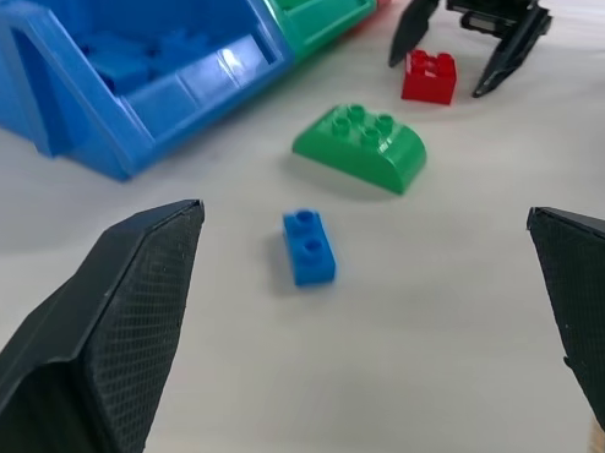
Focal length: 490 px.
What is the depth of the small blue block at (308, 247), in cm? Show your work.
Real span ≈ 1.6 cm
Edges: (289, 252), (329, 243)
Span in the image = sqrt((329 - 289)^2 + (252 - 243)^2) = 41 px
Depth = focal length * real span / span in the image = 490 * 1.6 / 41 = 19.1 cm
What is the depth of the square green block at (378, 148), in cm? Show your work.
Real span ≈ 6.0 cm
Edges: (315, 123), (423, 166)
Span in the image = sqrt((423 - 315)^2 + (166 - 123)^2) = 116 px
Depth = focal length * real span / span in the image = 490 * 6.0 / 116 = 25.3 cm
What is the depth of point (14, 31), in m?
0.193
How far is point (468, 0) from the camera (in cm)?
36.1
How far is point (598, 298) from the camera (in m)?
0.077
